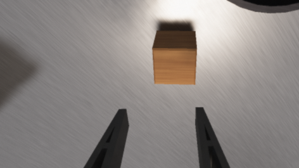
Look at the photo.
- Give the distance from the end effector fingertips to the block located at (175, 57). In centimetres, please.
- 5.1 centimetres
